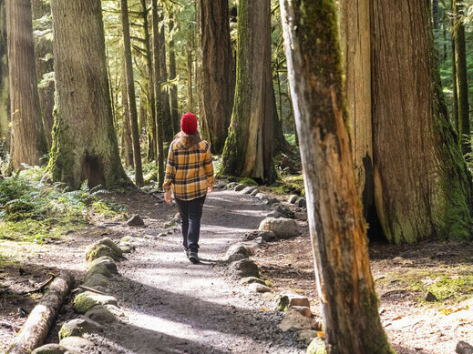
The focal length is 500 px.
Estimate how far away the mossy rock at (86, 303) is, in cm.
507.4
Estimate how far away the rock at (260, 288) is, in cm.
542.2
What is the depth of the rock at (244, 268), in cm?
603.9
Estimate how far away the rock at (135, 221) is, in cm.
1022.7
